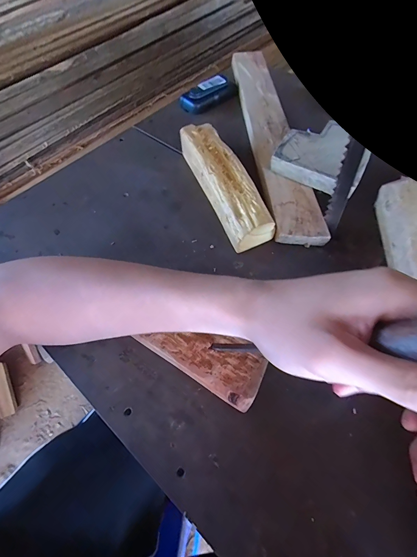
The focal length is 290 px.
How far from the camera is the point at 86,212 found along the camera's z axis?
1.329 feet

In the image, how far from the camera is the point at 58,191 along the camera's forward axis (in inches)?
16.29

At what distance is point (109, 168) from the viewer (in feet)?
1.411

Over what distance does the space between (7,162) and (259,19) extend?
1.325 m

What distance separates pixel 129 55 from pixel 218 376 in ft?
4.643

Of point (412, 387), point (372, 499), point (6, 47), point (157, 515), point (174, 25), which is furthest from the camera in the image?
point (174, 25)

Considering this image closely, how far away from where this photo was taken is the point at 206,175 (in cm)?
37.9

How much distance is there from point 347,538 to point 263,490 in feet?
0.221

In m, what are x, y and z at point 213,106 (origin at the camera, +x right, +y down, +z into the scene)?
(0.009, -0.305, 0.515)

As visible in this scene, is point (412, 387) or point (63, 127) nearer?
point (412, 387)

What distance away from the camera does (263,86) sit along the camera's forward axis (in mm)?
506

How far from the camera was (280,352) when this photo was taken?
0.161 m

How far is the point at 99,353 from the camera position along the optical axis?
302 millimetres

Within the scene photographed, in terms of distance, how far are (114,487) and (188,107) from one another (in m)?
0.591

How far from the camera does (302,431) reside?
258 mm

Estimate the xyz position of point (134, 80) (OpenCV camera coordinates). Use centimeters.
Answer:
(-31.2, -83.3, 122.2)

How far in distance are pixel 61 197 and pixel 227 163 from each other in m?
0.240

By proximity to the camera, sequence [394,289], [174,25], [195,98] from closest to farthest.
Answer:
[394,289] → [195,98] → [174,25]

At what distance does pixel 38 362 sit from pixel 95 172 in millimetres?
835

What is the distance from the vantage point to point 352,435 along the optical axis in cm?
25.6

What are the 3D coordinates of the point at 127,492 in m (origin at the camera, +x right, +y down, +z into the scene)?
(-0.103, 0.273, 0.369)

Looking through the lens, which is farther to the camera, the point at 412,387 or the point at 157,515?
the point at 157,515

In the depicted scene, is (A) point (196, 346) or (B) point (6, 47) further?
(B) point (6, 47)
